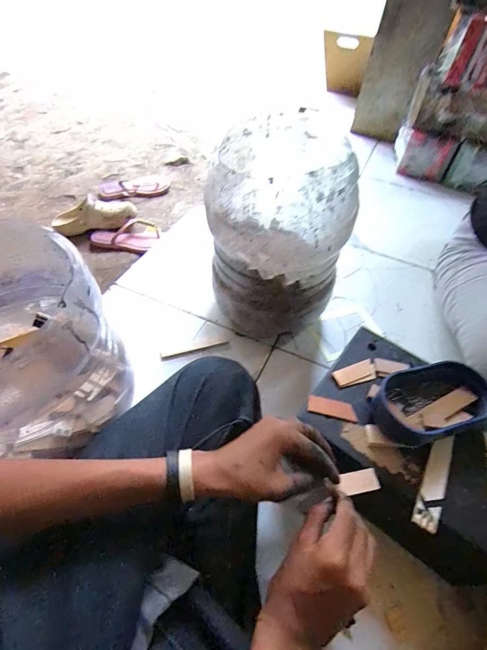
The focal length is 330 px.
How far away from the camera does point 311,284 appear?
1.769 ft

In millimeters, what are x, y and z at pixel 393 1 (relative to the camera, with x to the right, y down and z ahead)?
(443, -956, 968)

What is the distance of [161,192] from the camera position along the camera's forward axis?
1098 mm

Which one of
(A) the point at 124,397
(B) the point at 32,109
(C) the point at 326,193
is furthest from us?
(B) the point at 32,109

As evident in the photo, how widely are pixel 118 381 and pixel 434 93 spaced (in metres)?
1.134

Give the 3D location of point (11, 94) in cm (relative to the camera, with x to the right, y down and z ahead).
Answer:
(-109.3, -108.3, 154.3)

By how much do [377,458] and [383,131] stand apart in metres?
1.279

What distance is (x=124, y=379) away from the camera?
50.4 cm

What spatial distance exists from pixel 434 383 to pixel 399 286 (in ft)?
1.292

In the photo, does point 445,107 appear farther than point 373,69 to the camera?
No

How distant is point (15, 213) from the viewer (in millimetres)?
1089

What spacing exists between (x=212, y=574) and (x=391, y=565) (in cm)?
25.9

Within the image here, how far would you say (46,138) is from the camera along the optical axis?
1255 millimetres

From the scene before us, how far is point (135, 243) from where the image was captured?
0.938 metres

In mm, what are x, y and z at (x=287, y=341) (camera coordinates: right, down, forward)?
(90, 33, 674)

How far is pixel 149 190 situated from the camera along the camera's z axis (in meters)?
1.081

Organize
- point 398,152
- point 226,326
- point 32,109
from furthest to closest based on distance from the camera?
point 32,109
point 398,152
point 226,326

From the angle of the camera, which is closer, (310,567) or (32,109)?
(310,567)

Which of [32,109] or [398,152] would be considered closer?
[398,152]

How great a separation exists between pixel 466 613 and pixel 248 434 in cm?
36.4

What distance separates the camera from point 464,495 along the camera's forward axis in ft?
1.497

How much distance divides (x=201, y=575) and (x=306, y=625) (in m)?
0.125

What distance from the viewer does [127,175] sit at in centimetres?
116.9
